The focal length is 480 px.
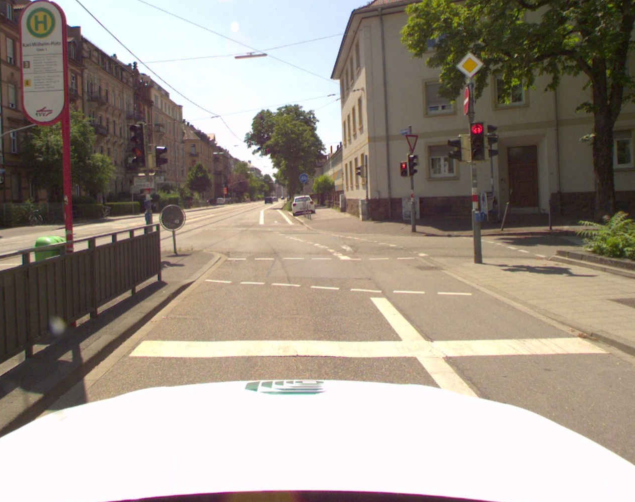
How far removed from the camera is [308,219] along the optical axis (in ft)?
96.6

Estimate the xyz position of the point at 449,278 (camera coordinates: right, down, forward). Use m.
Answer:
(2.37, 0.46, 9.19)

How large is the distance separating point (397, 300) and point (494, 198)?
14.3 m

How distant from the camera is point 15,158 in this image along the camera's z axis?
36.4m

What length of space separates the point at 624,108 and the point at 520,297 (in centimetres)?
1661

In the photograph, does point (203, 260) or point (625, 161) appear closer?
point (203, 260)

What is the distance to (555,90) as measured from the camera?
20.8 meters

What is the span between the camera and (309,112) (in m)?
62.9

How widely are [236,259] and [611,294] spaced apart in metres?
7.67

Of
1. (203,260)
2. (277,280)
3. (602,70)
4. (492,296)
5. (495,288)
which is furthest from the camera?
(602,70)

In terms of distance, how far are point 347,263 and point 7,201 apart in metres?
34.9

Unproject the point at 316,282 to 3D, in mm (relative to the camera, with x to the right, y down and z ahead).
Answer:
(-65, 534, 8818)

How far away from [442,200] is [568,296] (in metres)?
16.3

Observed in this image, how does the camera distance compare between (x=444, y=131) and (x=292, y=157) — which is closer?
(x=444, y=131)

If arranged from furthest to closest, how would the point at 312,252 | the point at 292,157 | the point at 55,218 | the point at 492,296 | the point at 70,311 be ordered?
the point at 292,157, the point at 55,218, the point at 312,252, the point at 492,296, the point at 70,311

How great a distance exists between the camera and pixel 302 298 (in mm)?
7309

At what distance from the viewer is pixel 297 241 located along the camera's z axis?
632 inches

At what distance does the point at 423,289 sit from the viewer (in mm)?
8158

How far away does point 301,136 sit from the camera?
5297 cm

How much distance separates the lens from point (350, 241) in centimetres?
1602

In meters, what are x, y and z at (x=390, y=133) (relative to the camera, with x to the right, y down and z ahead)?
(3.48, -5.68, 23.61)

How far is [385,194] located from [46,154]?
86.1 ft

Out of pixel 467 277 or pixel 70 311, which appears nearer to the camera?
pixel 70 311
